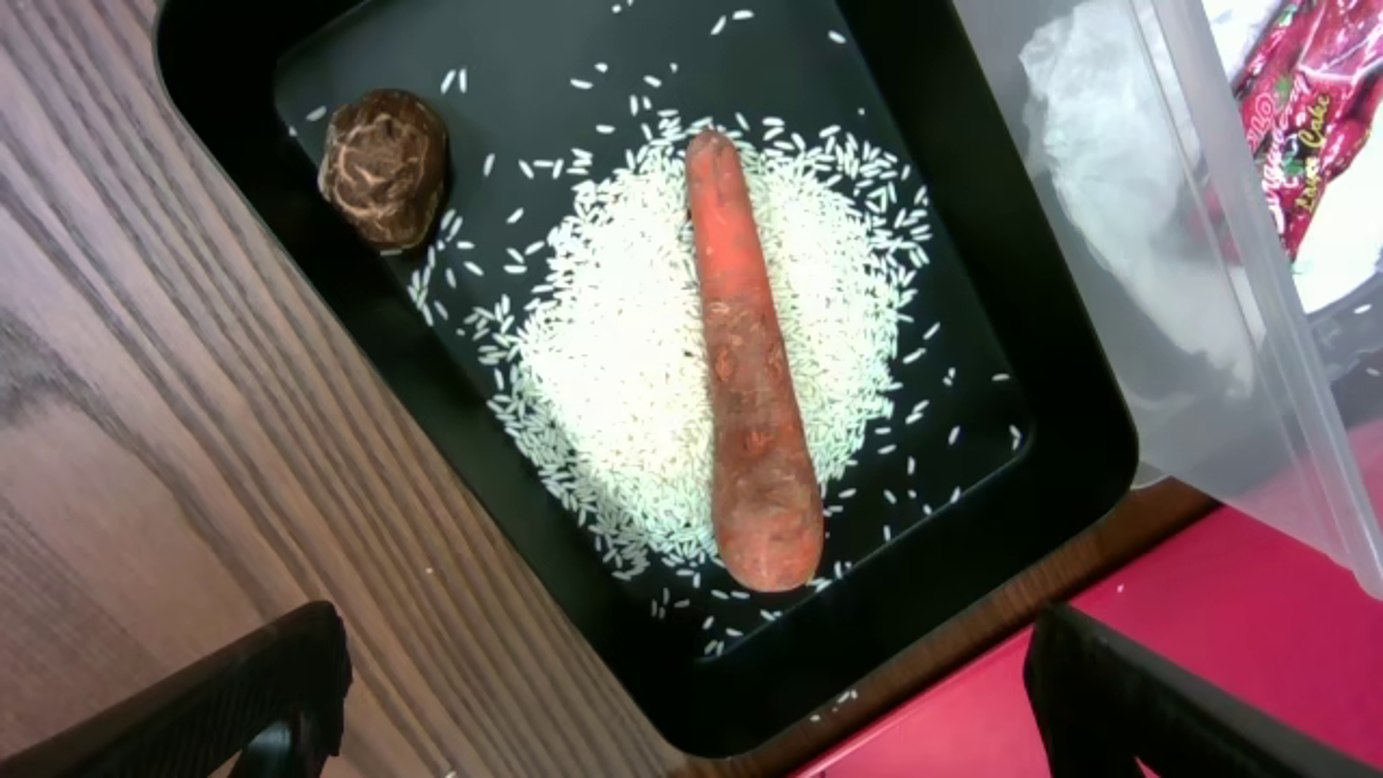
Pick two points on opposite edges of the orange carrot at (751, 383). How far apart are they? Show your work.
Actual size: about 14.1 cm
Edge pixels: (720, 135), (777, 590)
Size in pixels = sqrt((777 - 720)^2 + (590 - 135)^2) = 459 px
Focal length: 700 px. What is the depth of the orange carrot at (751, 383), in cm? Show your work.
Distance = focal length * actual size / size in pixels = 700 * 14.1 / 459 = 21.5 cm
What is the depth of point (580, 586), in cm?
23.4
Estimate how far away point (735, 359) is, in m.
0.216
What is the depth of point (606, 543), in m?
0.250
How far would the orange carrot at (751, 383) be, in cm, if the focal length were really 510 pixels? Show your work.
Distance = focal length * actual size / size in pixels = 510 * 14.1 / 459 = 15.7 cm
